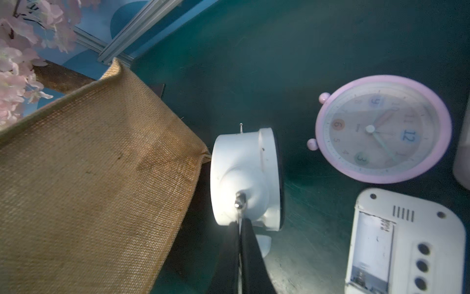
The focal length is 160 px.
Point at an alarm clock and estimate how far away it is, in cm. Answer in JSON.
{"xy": [384, 126], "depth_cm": 13.9}
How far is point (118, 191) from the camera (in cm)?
17.3
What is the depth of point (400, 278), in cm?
11.2
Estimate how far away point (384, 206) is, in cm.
12.5
